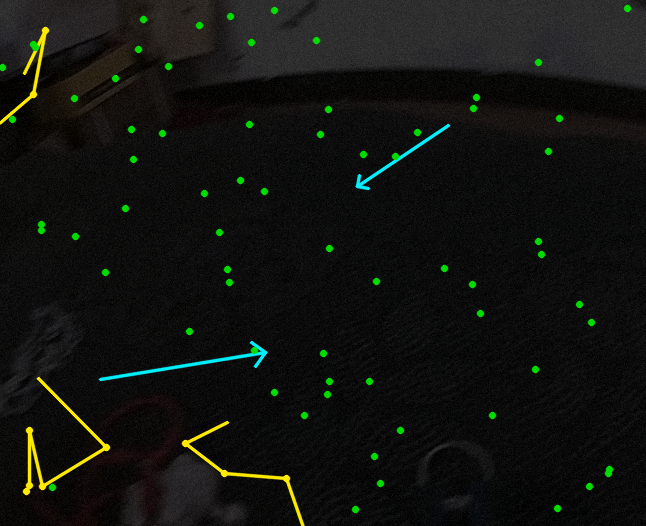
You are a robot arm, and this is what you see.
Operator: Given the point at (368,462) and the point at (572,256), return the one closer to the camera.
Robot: The point at (368,462).
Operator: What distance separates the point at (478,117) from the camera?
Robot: 1.31 metres.
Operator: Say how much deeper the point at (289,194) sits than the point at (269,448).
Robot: 0.11 metres.
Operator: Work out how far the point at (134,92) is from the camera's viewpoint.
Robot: 1.40 metres.
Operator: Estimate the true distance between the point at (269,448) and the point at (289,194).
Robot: 0.14 metres.
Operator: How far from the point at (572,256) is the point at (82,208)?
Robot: 0.29 metres.
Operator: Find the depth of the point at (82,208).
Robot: 0.32 metres.
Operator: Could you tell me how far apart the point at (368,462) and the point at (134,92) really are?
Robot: 1.52 metres.
